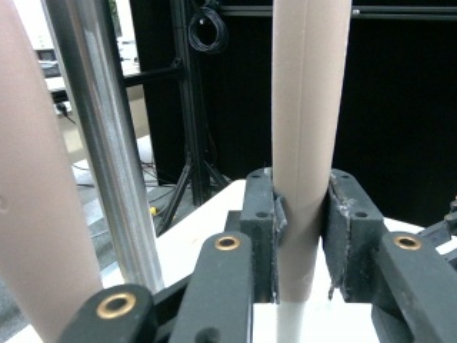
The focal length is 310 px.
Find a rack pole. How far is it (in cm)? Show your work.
Pixel: (104, 143)
Edges: (87, 149), (133, 137)
Apparent size = √((133 − 87)² + (149 − 137)²) = 48 px
True size ≈ 1.6 cm
Depth = focal length × true size / apparent size = 310 × 1.6 / 48 = 10.3 cm
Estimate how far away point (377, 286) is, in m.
0.074
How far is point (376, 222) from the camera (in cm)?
7.7
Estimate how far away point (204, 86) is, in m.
1.530
